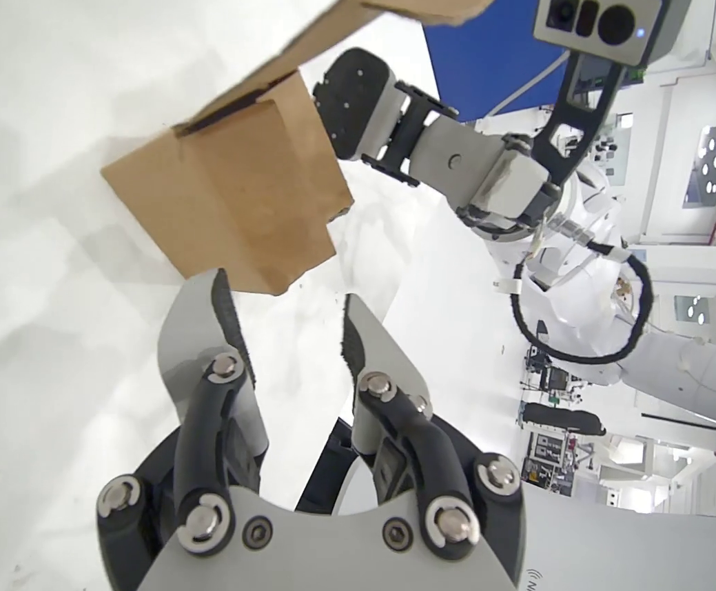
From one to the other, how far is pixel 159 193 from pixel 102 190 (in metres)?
0.04

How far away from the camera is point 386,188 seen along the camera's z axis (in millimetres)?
399

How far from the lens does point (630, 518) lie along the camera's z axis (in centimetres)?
34.5

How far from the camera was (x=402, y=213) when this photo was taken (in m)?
0.44

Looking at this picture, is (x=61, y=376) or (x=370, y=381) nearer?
(x=370, y=381)

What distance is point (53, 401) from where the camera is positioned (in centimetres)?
14.3

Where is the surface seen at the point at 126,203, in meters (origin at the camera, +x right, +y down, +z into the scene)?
(-0.120, -0.048, 0.159)

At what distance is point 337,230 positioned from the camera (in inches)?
12.84

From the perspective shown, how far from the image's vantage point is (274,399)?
270mm

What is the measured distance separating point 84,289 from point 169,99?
0.392ft

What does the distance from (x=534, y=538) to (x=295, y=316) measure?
0.33 metres

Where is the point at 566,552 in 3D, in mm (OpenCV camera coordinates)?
(207, 254, 320)

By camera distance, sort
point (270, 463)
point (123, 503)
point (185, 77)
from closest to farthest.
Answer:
point (123, 503) < point (185, 77) < point (270, 463)

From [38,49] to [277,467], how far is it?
31.2 cm

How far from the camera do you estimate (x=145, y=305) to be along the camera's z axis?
0.587 feet

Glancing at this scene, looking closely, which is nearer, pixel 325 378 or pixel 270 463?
pixel 270 463

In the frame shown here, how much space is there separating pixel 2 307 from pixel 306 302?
0.20m

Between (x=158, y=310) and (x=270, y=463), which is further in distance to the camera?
(x=270, y=463)

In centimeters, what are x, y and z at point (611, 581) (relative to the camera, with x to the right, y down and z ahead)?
(23.9, 26.6, 29.3)

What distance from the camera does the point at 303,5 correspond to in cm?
26.3

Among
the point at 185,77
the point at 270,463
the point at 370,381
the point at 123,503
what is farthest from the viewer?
the point at 270,463

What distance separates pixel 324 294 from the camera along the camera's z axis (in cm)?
31.7
